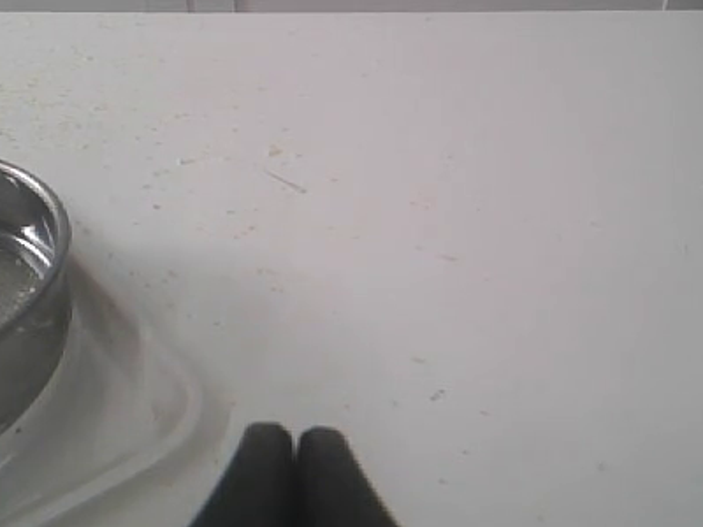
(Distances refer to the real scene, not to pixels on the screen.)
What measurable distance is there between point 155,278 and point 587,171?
0.252 meters

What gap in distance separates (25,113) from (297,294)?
0.928 feet

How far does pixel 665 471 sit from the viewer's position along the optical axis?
33.1cm

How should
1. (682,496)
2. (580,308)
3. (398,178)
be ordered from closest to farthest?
(682,496)
(580,308)
(398,178)

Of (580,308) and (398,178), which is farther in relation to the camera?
(398,178)

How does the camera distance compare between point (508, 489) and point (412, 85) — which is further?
point (412, 85)

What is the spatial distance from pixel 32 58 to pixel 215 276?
1.093 feet

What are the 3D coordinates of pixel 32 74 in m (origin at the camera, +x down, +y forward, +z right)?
(-0.141, 0.633, -0.237)

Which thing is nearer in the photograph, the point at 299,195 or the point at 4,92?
the point at 299,195

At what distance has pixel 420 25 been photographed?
2.265ft

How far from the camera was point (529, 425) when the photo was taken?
0.350 m

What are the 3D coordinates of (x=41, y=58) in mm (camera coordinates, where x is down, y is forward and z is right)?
(-158, 657, -240)

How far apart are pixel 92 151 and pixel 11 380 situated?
9.43 inches

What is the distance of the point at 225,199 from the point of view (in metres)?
0.488

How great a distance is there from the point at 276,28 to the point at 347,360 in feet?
1.289

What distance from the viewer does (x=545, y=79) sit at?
0.605 m

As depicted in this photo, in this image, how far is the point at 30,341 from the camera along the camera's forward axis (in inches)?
13.16

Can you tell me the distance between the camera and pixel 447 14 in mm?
706

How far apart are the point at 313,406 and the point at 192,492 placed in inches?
2.46

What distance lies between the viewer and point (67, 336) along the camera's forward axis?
390mm

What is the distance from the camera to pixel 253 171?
512 mm

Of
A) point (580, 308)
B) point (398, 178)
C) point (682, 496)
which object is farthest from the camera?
point (398, 178)

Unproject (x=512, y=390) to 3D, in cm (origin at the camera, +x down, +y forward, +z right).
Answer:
(5.3, 36.5, 6.6)
